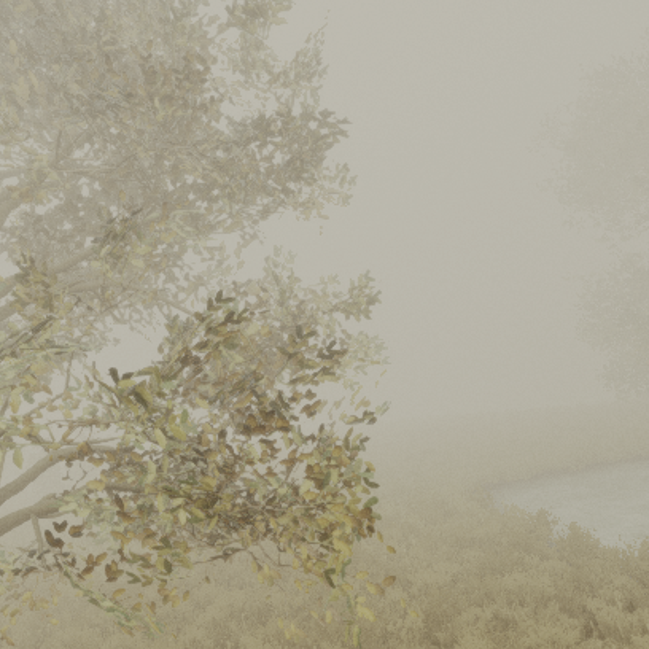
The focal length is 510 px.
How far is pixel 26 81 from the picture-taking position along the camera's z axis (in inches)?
297

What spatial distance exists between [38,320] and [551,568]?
8.68 m

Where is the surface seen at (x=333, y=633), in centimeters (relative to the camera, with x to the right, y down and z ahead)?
(7, 428, 703)

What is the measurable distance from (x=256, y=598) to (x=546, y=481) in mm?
12135

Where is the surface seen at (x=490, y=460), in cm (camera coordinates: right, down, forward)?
(571, 487, 1903)

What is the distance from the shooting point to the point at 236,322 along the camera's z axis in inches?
178

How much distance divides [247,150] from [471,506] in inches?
417

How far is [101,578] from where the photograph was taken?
10949 millimetres

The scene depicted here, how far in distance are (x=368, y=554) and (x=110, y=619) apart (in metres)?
4.91

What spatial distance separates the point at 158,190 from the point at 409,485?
43.1 ft

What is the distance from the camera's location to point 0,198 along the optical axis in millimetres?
7327

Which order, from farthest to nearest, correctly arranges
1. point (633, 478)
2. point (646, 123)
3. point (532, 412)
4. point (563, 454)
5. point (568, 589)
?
point (532, 412), point (646, 123), point (563, 454), point (633, 478), point (568, 589)

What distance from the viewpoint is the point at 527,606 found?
7.70 meters

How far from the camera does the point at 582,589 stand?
26.8 feet

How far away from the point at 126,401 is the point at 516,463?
18.0 m

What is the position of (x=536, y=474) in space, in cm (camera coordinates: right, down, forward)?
(700, 513, 1835)

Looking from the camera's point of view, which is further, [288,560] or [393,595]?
[288,560]

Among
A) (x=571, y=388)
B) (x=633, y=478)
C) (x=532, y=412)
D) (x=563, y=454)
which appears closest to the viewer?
(x=633, y=478)

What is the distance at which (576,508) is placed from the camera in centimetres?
1401

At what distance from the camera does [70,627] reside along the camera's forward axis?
764cm

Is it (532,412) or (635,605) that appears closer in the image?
(635,605)

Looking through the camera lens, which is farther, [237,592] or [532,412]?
[532,412]
